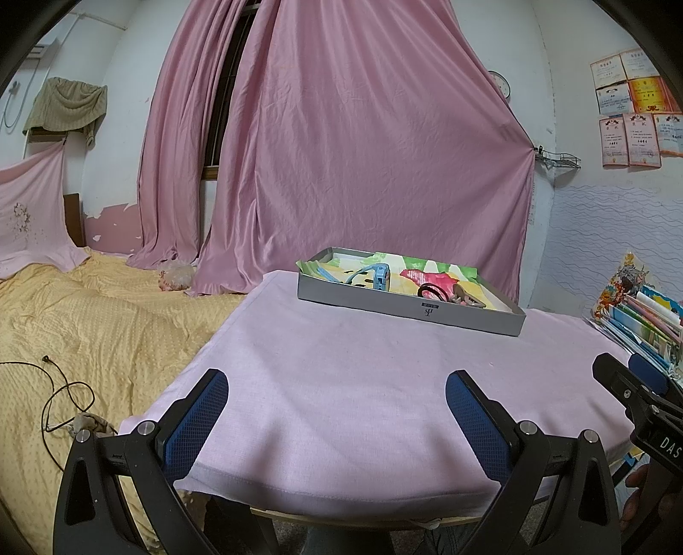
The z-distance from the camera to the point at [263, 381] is one hundred ninety-five millimetres.
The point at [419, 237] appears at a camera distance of one thousand one hundred thirty-six millimetres.
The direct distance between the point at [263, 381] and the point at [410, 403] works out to one hundred eighteen millimetres.
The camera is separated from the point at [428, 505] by one hundred thirteen millimetres.
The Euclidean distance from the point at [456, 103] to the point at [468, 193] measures four hundred sixty-nine millimetres.
